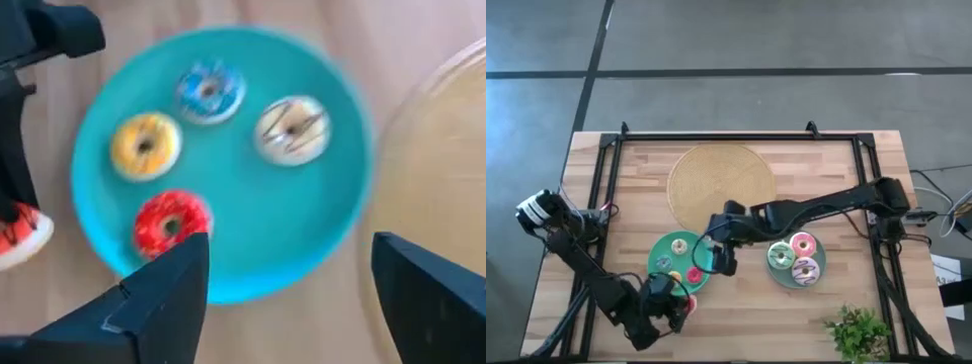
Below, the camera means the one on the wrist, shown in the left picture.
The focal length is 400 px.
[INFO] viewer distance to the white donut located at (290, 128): 11 inches
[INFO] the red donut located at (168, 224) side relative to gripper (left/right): Left
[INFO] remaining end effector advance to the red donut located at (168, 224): 5 inches
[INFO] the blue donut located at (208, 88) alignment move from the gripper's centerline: Left 2 inches, up 1 inch
